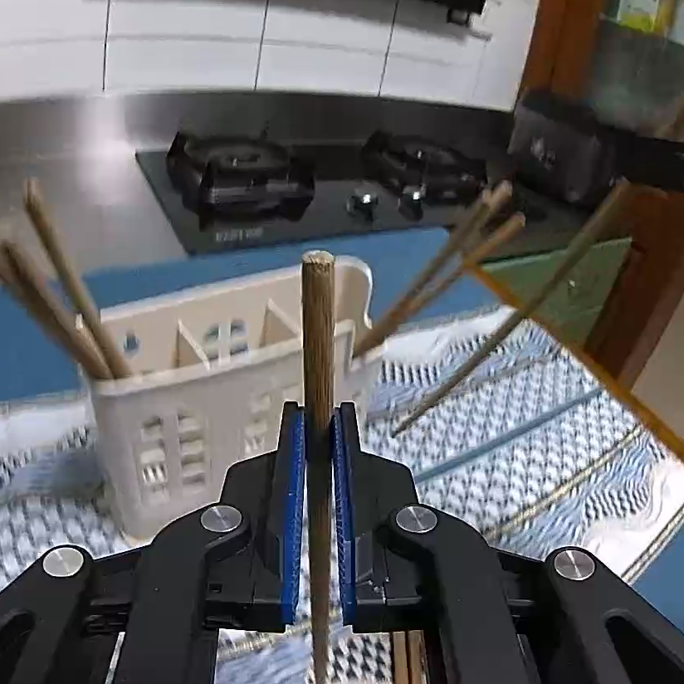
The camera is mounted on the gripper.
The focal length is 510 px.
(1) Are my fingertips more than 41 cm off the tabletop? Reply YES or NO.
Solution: NO
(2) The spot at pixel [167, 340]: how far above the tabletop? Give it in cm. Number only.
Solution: 11.5
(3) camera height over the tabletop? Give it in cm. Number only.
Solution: 31.4
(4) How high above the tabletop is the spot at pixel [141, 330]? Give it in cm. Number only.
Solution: 12.6
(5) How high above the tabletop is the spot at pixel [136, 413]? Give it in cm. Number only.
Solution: 12.6
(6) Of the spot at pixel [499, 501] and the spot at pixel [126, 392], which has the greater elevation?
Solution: spot at pixel [126, 392]
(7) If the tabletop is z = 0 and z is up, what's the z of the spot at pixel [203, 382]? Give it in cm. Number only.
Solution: 13.7
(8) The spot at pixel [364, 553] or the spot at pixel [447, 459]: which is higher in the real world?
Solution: spot at pixel [364, 553]
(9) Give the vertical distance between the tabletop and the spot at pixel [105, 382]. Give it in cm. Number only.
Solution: 14.6
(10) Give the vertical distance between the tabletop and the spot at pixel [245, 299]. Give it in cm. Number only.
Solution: 12.8
